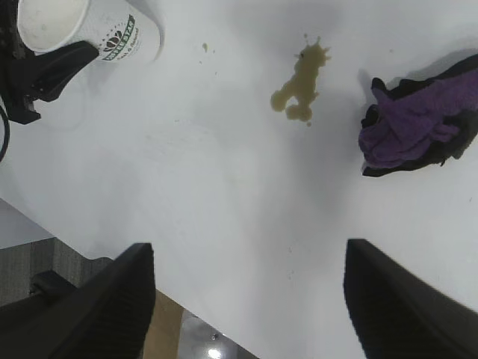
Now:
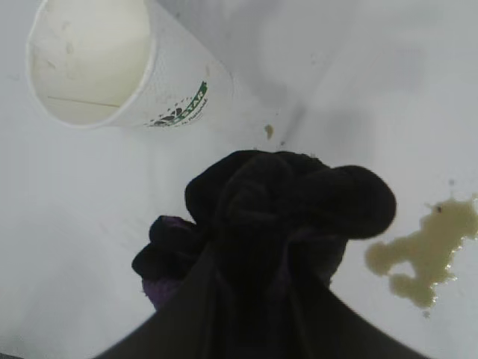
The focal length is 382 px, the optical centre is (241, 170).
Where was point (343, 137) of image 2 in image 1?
[245, 33]
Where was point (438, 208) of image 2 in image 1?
[301, 54]
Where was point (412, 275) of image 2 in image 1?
[297, 103]
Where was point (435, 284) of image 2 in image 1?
[310, 103]
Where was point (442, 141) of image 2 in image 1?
[295, 12]
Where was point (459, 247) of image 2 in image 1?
[318, 75]
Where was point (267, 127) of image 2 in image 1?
[204, 45]
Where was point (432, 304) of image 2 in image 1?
[311, 116]
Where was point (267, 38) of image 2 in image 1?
out of view
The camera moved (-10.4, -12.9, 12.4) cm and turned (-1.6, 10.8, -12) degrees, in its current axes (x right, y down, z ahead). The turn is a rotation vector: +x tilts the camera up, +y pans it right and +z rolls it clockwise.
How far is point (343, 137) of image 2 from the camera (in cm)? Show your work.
Match in image 1: (245, 33)
Lens distortion: small
Corrected for the turn = (245, 33) rotated by (1.6, -10.8, 12) degrees = (203, 16)
Disparity in x = 203 - 343 = -140 px
Pixels from centre = 203 - 241 = -38 px
Depth = (focal length * move right - pixels from centre * move ahead) / disparity = (382 * (-10.4) - (-38) * 12.4) / (-140) = (-3972.8 - (-471.2)) / (-140) = -3501.6 / (-140) = 25.0 cm
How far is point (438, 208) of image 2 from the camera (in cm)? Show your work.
Match in image 1: (301, 54)
Lens distortion: small
Corrected for the turn = (301, 54) rotated by (1.6, -10.8, 12) degrees = (253, 52)
Disparity in x = 253 - 438 = -185 px
Pixels from centre = 253 - 241 = 12 px
Depth = (focal length * move right - pixels from centre * move ahead) / disparity = (382 * (-10.4) - 12 * 12.4) / (-185) = (-3972.8 - 148.8) / (-185) = -4121.6 / (-185) = 22.3 cm
